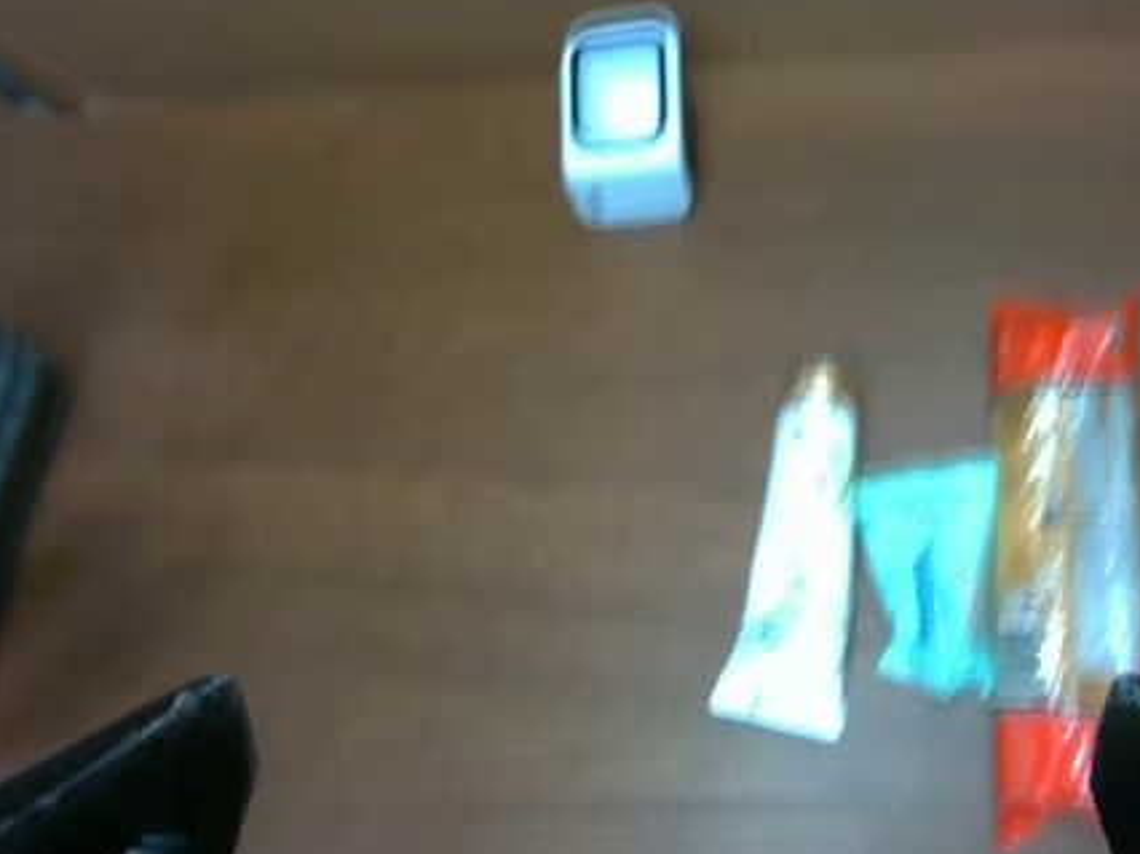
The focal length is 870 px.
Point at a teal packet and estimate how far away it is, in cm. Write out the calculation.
Location: (924, 504)
Endpoints: (927, 467), (927, 692)
Size in the image = 692 - 467 = 225 px
Physical size ≈ 12.9 cm
Depth = focal length · physical size / size in the image = 870 · 12.9 / 225 = 49.9 cm
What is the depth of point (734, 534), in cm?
55.6
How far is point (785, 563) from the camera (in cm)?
50.4
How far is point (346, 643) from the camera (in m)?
0.59
